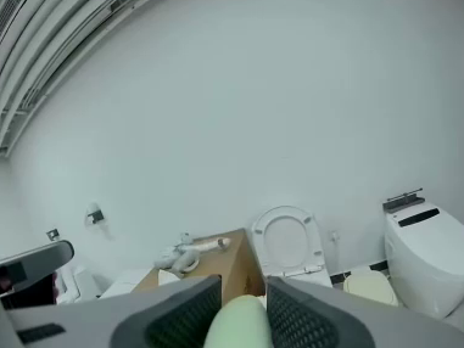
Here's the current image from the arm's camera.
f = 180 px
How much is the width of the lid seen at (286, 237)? Best guess: 34.7 cm.
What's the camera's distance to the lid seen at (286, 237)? 98.5 cm.
